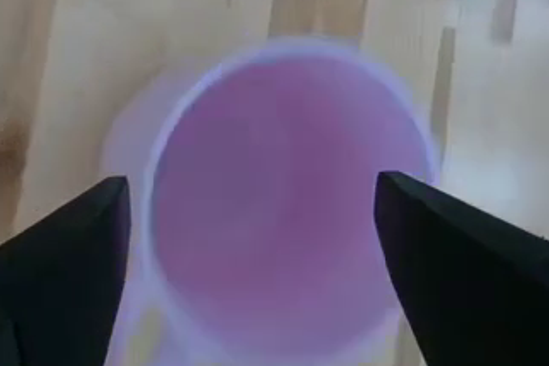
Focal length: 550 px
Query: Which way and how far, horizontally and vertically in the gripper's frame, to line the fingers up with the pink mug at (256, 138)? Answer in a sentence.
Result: The alignment correction needed for the pink mug at (256, 138) in the gripper's frame is 0.011 metres to the right and 0.030 metres down.
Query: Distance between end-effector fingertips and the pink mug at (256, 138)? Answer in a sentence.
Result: The Euclidean distance from the gripper fingertips to the pink mug at (256, 138) is 0.103 metres.
